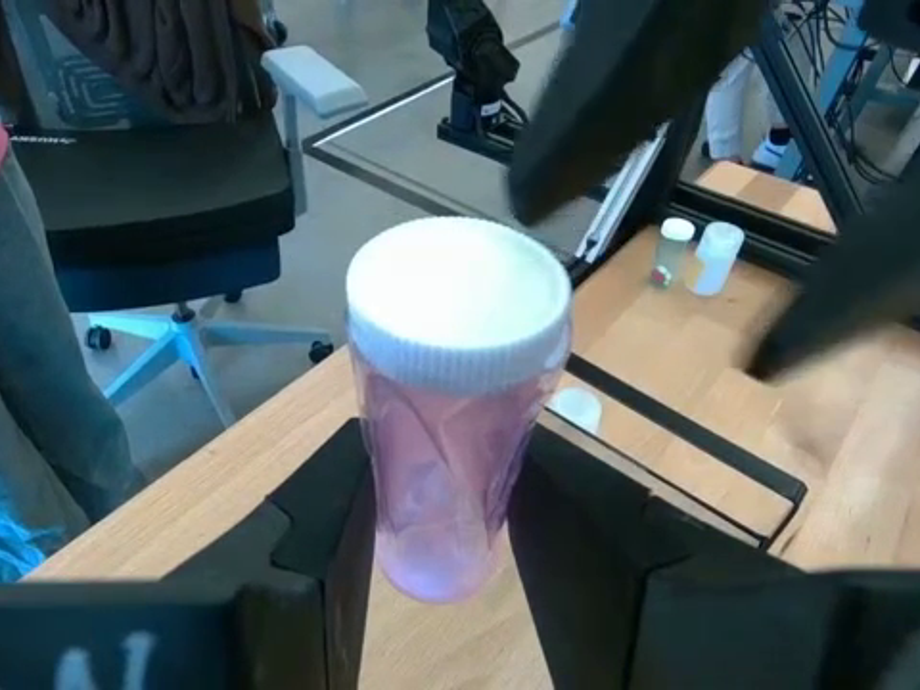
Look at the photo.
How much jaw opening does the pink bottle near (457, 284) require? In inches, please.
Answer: 0.9 inches.
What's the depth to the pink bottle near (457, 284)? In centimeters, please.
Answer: 7.1 centimeters.
